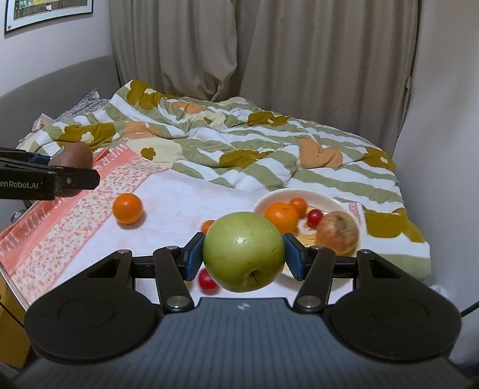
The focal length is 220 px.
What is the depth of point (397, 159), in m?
1.119
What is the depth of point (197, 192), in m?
0.453
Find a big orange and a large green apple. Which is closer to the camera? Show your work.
Big orange: at (127, 206), depth: about 34.8 cm
Large green apple: at (243, 247), depth: about 11.0 cm
Compare the depths: 11.0 < 34.8
Closer: large green apple
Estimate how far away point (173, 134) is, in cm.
102.6
